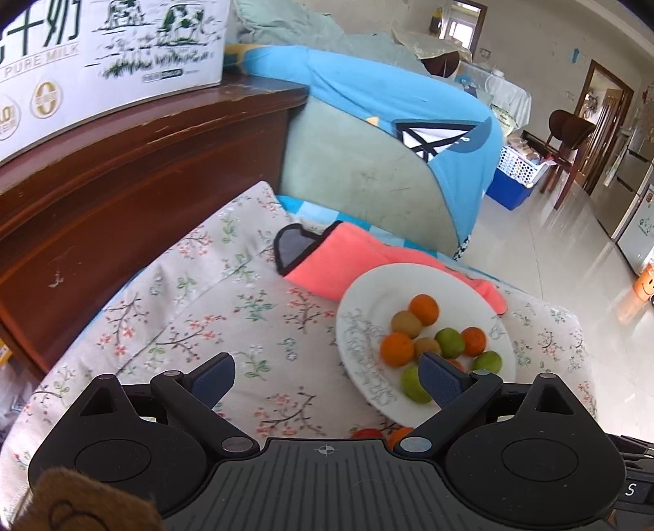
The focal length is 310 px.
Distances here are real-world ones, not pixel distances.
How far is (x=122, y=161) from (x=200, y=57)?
17.4cm

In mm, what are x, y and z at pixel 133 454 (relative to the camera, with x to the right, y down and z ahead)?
(-43, 38, 49)

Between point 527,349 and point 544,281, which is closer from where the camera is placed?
point 527,349

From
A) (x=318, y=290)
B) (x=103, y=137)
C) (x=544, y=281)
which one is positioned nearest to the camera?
(x=103, y=137)

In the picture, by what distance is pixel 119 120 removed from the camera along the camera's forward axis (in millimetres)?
181

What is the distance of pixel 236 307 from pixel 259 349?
0.056 m

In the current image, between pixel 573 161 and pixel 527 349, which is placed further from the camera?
pixel 573 161

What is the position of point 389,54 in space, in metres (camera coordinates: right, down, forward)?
(0.274, -1.005, 1.052)

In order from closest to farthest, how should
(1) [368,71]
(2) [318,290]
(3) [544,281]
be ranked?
1. (2) [318,290]
2. (1) [368,71]
3. (3) [544,281]

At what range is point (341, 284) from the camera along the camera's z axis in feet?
1.062

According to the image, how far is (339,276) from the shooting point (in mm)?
327

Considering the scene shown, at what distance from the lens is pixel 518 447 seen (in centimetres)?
5.2

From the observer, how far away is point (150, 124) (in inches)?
7.44

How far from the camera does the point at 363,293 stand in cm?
31.3

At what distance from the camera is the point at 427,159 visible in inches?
14.80

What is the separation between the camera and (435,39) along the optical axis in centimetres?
143.2

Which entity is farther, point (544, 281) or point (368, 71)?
point (544, 281)

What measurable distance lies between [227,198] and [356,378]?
10.66 inches

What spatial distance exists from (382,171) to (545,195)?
2.550 meters

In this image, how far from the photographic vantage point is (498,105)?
1753 millimetres

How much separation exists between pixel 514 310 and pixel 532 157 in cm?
147.1

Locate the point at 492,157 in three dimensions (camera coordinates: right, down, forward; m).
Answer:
(0.225, -0.172, 0.349)

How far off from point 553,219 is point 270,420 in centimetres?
228.3
